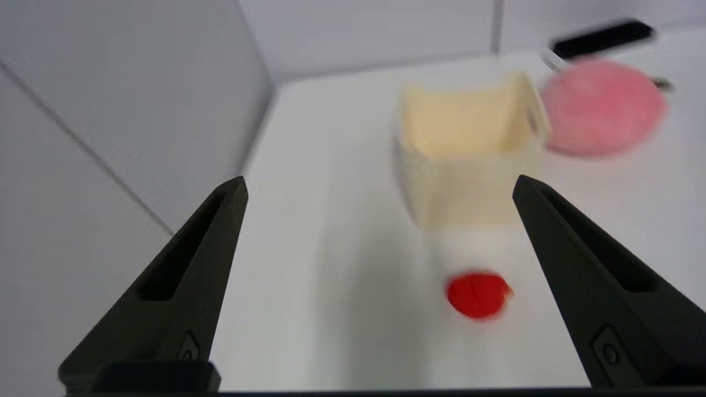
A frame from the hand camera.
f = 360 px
Question: Which side of the duck do I nudge, right or left, so it ends up farther from the middle of the image?
1. right 2. left
Answer: 2

Question: Pushing the duck rightward: does that bring it nearer the image centre?
1. yes 2. no
Answer: 2

Question: Would tapping the bin seen at x=469, y=149 from the left move it closer to the middle of the image?
1. yes 2. no
Answer: 2

Question: To centre the bin seen at x=469, y=149 in a zoomed-in view, which direction should the image itself be dragged, right or left?
1. left 2. right
Answer: 1

